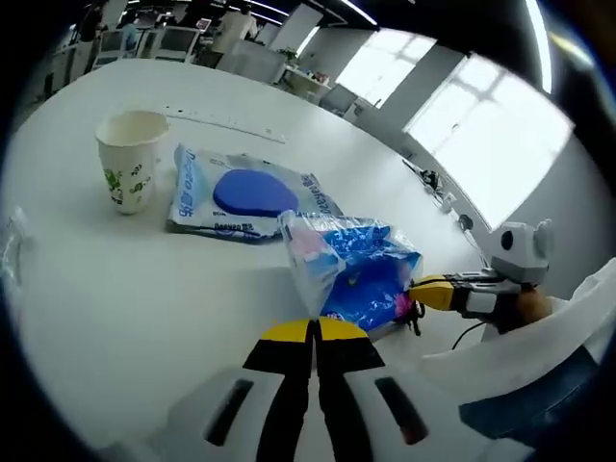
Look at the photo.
The surface at (171,100) closer than 0.2 m to the lens?
No.
From where this photo was taken, how far away is the blue tissue pack located at (356,274)? Report lengths in m. A rough figure will do.
Around 0.16 m.
Find the distance between the surface at (360,146) and the camera. Report lengths in m. A rough figure will do.
Around 0.75 m.
Estimate depth: the flat wipes pack located at (245,195). Report lengths in m. A rough figure will do.
Around 0.22 m.
camera to the surface at (200,325) distance pls
Report lengths in m. A rough figure will do.
Around 0.13 m.
The surface at (303,336) is how far from the camera? Report lengths in m. A rough figure will do.
Around 0.09 m.
